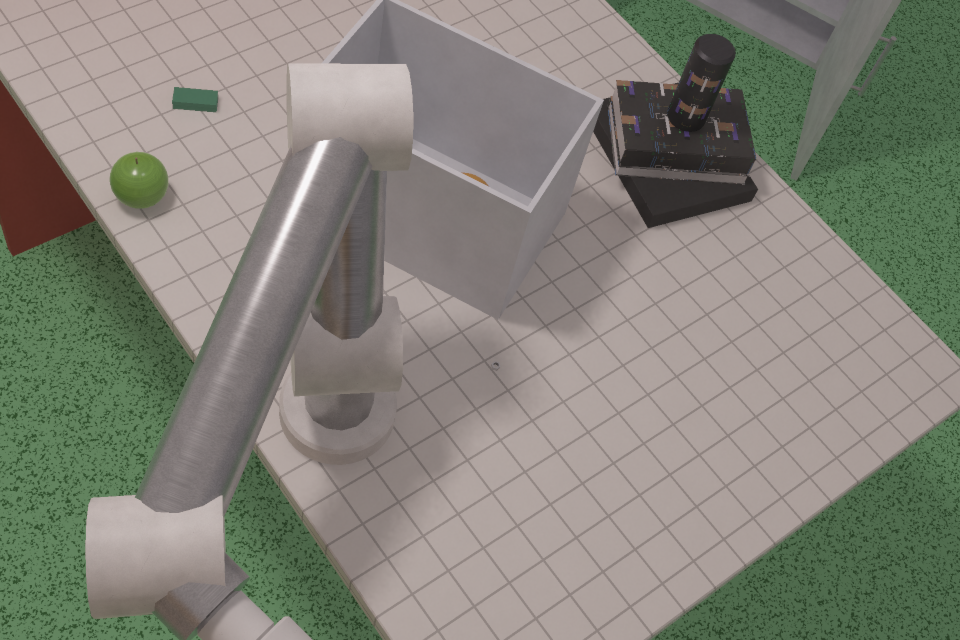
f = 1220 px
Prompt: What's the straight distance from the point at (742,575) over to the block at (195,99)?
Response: 1.21m

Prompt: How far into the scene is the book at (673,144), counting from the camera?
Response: 1.61m

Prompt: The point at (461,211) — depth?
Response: 1.39m

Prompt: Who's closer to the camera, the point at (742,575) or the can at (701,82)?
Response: The can at (701,82)

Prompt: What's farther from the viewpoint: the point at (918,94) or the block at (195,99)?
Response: The point at (918,94)

